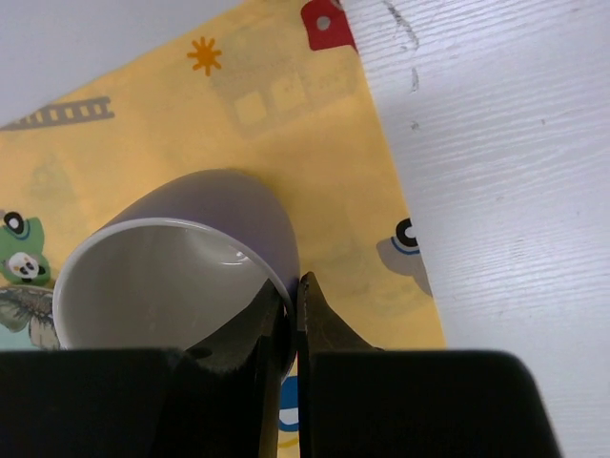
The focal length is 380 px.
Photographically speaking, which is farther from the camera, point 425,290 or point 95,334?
point 425,290

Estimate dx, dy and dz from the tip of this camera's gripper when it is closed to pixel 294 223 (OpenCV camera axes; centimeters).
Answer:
(-0.2, -2.4, 8.3)

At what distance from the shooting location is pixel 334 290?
0.243m

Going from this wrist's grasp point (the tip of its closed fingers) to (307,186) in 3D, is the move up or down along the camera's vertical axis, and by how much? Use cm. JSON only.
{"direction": "up", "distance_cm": 4.6}

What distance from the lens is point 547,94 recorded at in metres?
0.181

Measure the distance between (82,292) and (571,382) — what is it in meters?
0.277

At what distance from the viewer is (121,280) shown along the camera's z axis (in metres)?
0.153

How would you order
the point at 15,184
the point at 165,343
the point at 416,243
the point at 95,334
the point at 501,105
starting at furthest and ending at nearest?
the point at 15,184 → the point at 416,243 → the point at 501,105 → the point at 165,343 → the point at 95,334

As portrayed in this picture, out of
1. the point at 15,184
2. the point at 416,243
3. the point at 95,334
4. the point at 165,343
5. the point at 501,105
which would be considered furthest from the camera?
the point at 15,184

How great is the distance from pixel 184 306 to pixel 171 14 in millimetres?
157

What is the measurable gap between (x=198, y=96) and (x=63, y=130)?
100 mm

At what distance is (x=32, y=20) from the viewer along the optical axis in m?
0.221

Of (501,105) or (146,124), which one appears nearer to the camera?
(501,105)

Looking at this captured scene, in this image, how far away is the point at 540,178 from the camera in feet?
0.640

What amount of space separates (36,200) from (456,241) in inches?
11.22

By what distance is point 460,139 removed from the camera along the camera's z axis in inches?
7.72

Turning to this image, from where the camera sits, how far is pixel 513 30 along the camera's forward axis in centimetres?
17.4

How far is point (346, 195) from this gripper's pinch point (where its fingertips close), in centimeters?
8.5

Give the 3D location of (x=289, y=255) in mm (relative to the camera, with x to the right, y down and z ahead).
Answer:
(-7, 9, 143)

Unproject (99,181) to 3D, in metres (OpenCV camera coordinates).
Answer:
(-0.138, -0.033, 0.250)

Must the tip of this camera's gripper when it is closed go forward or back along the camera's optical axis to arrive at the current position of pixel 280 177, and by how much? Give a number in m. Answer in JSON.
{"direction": "forward", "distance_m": 0.074}

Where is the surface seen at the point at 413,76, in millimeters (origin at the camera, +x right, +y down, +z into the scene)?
(54, -78, 190)

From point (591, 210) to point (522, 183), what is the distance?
0.125 feet

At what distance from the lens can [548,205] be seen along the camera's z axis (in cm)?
19.9

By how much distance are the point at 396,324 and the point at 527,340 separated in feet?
0.260

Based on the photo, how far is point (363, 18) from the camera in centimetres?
18.5

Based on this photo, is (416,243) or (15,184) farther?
(15,184)
